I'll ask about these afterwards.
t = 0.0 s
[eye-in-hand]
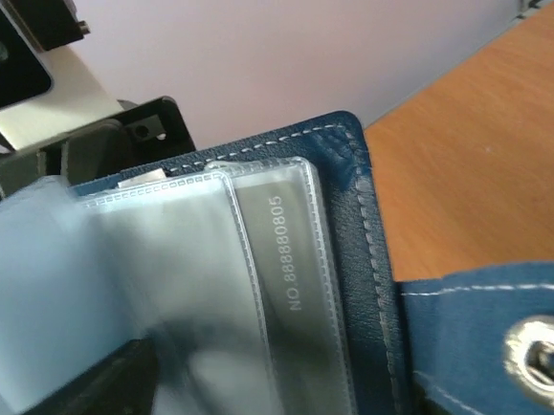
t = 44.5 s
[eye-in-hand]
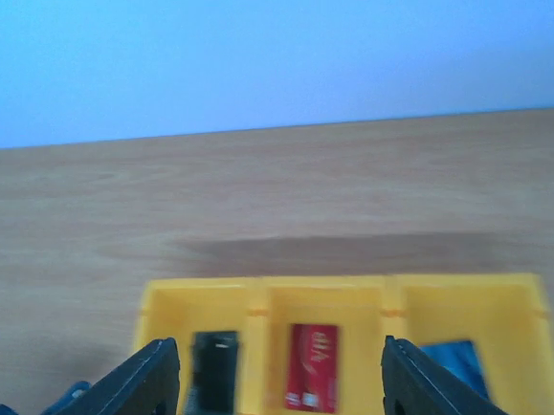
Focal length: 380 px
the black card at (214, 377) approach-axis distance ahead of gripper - 0.22 meters.
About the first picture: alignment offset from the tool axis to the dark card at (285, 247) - 0.00 meters to the right, then 0.03 meters up.
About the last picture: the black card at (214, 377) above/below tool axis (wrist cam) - 0.25 meters down.
